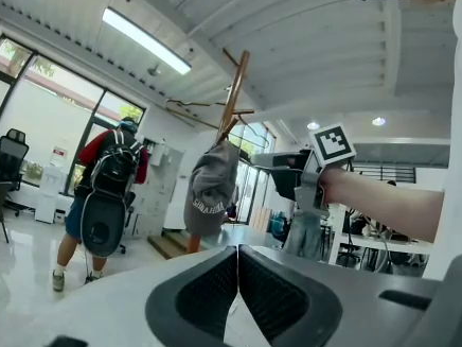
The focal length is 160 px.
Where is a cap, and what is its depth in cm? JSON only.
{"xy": [213, 175], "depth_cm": 48.7}
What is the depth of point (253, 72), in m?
2.204
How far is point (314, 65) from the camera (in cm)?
176.3
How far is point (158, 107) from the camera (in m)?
3.462
